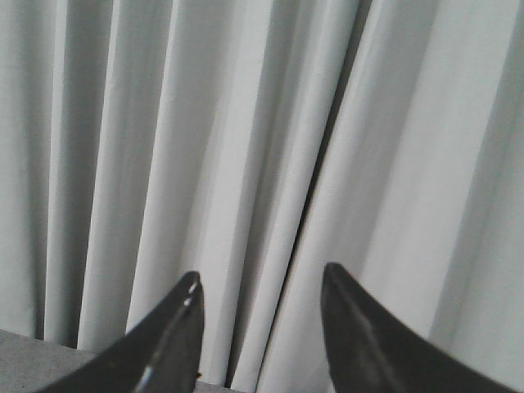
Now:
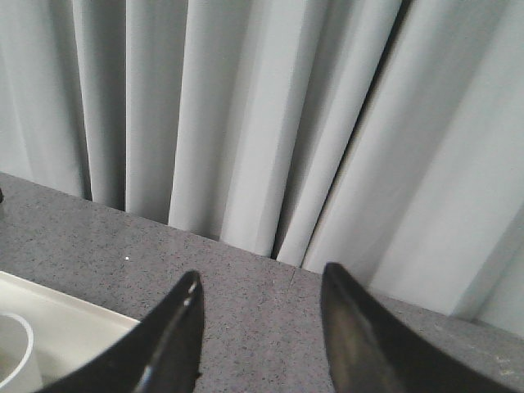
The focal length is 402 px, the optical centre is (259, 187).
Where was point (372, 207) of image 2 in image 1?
[315, 325]
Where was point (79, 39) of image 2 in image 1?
[52, 189]
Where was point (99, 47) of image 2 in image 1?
[69, 195]
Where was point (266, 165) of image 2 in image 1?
[218, 291]
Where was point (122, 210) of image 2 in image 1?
[74, 347]
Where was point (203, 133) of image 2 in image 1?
[160, 265]
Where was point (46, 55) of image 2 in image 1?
[18, 202]
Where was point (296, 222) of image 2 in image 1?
[248, 345]
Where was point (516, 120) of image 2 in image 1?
[415, 243]
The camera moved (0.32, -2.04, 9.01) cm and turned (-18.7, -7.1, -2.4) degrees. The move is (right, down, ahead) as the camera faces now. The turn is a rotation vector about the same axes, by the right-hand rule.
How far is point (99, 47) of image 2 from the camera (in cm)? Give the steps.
Same point in image 1: (69, 195)
Lens distortion: small
Corrected for the turn = (69, 195) rotated by (18.7, 7.1, 2.4) degrees = (122, 56)
Shift in x = 122 - 99 = 23 px
Pixels from centre = 122 - 259 = -137 px
Depth = (focal length * move right - pixels from centre * move ahead) / shift = (402 * 0.32 - (-137) * 9.01) / 23 = (128.64 - (-1234.37)) / 23 = 1363.01 / 23 = 59.3 cm
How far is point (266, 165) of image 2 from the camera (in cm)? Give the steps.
Same point in image 1: (218, 291)
Lens distortion: small
Corrected for the turn = (218, 291) rotated by (18.7, 7.1, 2.4) degrees = (267, 157)
Shift in y = 157 - 165 = -8 px, too small to triangulate
Estimated depth ~ 58.5 cm
